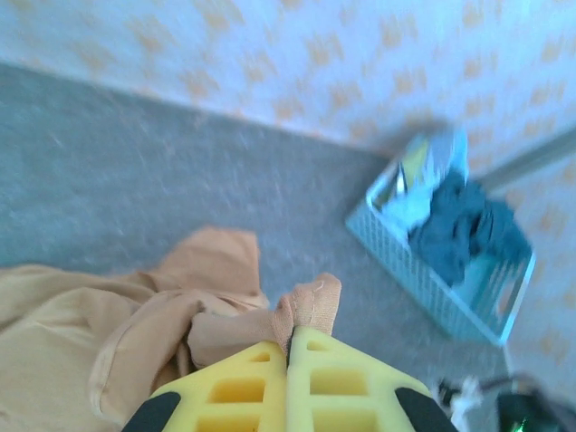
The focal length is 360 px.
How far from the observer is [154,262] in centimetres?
44.2

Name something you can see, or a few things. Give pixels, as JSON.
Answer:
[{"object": "orange-tan t-shirt", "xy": [311, 304]}]

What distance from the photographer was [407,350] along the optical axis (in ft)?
1.783

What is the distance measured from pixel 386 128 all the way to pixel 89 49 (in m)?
0.469

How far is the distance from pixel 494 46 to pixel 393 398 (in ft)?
1.801

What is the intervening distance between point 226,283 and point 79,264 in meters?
0.172

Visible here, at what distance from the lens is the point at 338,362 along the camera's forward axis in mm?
71

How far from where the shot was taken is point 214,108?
55.9 centimetres

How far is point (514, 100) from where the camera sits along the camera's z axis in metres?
0.568

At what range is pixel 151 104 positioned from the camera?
52.0 centimetres

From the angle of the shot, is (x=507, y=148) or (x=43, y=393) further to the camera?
(x=507, y=148)

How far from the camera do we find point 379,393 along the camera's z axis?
0.062 m

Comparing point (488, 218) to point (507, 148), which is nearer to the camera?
point (488, 218)

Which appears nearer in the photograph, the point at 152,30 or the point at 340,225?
the point at 152,30

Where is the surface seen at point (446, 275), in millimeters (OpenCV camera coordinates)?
(242, 91, 543)

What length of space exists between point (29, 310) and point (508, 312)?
0.634 m

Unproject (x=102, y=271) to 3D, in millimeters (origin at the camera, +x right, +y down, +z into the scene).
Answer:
(-219, 65, 415)

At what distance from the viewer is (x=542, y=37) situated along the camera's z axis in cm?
46.0
